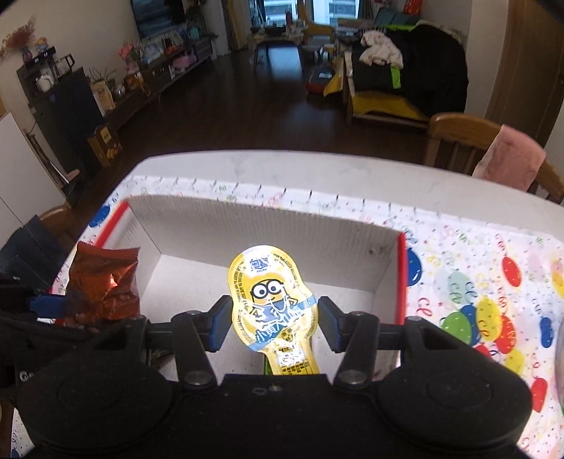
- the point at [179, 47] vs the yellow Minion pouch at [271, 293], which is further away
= point at [179, 47]
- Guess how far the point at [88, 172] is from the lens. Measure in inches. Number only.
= 68.4
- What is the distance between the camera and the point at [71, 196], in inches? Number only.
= 62.5
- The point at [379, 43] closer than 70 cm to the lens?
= no
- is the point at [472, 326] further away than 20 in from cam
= no
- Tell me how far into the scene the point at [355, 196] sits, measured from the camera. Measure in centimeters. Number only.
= 36.2
